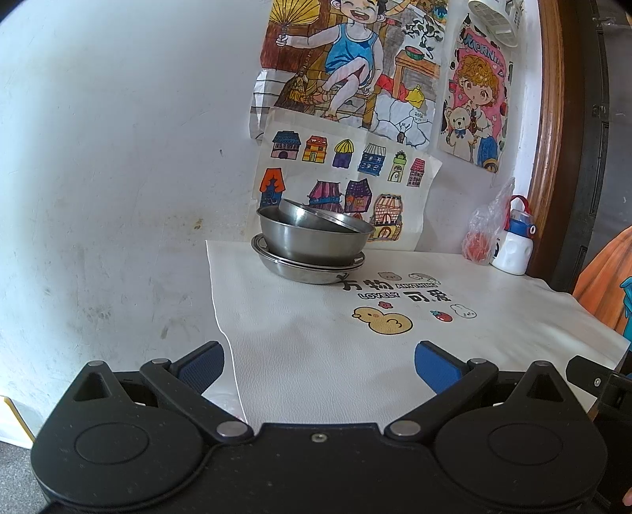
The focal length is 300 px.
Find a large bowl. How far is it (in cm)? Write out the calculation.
Location: (295, 243)
Edge pixels: (261, 227), (359, 252)
Apparent span = sqrt((359 - 261)**2 + (252 - 227)**2) = 101 px
Actual span ~ 13.2 cm
Depth = focal length * actual span / apparent span = 300 * 13.2 / 101 = 39.2 cm
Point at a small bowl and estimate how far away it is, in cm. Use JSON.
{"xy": [297, 272], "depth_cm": 37.3}
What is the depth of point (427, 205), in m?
0.621
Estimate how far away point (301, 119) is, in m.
0.446
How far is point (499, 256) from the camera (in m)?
0.641
